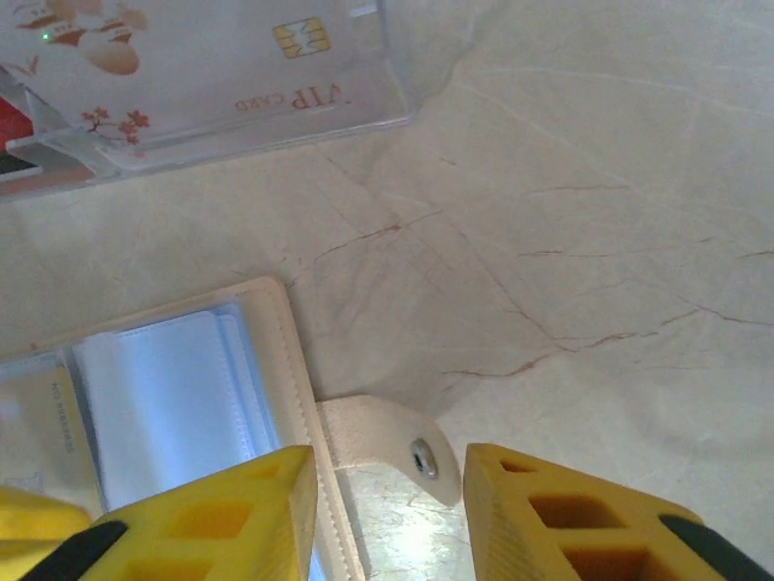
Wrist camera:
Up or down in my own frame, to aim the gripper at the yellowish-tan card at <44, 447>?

down

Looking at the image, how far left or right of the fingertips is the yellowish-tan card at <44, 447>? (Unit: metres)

left 0.124 metres

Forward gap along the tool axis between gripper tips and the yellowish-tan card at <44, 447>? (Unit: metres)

approximately 0.060 metres

